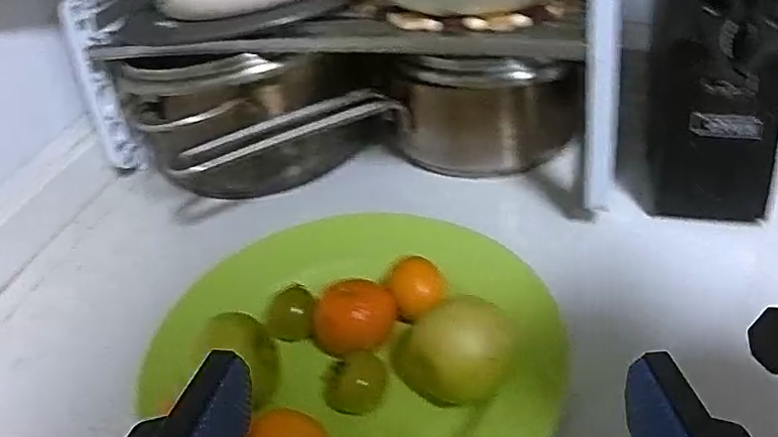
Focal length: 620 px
(1) Seen from the wrist camera, is moving the metal rack at [344, 33] toward the black knife block at [732, 58] a move to the right or to the left?
A. right
B. left
Solution: A
(2) Which way must the large pale green fruit at [456, 347] move to reach the black knife block at [732, 58], left or right?
A. left
B. right
Solution: B
(3) Does the large pale green fruit at [456, 347] have a width above 10 cm?
A. Yes
B. No
Solution: B
